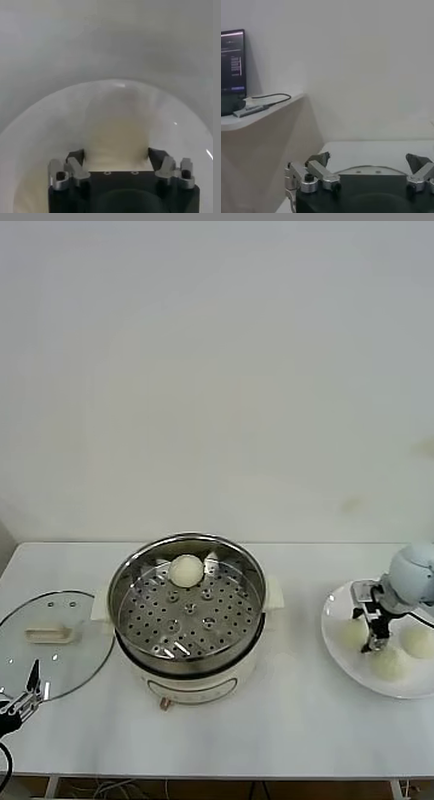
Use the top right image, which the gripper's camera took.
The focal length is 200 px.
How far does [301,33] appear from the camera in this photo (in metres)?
0.724

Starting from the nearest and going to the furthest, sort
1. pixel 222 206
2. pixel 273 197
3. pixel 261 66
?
pixel 261 66, pixel 273 197, pixel 222 206

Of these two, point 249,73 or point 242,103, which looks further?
point 249,73

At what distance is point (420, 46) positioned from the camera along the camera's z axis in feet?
1.970

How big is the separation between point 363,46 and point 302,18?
23.6cm

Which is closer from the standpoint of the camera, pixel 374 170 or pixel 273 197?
pixel 374 170

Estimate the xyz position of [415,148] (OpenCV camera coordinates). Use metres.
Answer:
(0.292, 0.139, 0.611)

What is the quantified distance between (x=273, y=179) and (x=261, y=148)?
15.0 centimetres

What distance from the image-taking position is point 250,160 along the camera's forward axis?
0.932 m

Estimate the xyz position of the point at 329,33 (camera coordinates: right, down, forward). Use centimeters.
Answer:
(0.9, -25.2, 69.1)

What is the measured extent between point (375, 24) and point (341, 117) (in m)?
0.350

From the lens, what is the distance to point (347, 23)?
0.663 metres

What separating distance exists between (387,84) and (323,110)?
0.260 metres

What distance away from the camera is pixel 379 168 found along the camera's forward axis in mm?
528

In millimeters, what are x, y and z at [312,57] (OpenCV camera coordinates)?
(-52, -178, 729)

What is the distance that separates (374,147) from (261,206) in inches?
25.76

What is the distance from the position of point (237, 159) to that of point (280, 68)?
475 millimetres

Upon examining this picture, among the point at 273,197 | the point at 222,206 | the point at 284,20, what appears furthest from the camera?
the point at 222,206

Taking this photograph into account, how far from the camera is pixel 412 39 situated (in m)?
0.604

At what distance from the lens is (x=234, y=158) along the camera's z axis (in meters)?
0.960

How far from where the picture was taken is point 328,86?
0.734 metres

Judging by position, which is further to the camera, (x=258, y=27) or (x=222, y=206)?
(x=222, y=206)

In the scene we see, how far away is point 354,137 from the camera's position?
29.21 inches
